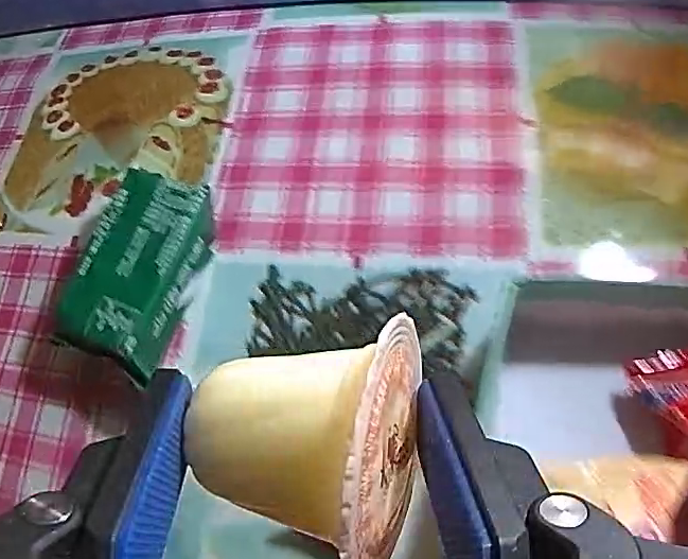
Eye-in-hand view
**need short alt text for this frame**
Blue-padded gripper jaws hold a small yellow cup over a pink checked tablecloth with food pictures.

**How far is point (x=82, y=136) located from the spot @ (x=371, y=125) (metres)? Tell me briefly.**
Estimated: 0.142 meters.

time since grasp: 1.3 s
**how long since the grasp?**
1.3 s

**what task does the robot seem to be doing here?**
It seems to be picking up small packaged items and putting them in a box.

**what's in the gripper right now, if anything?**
a pale yellow cup with a printed lid

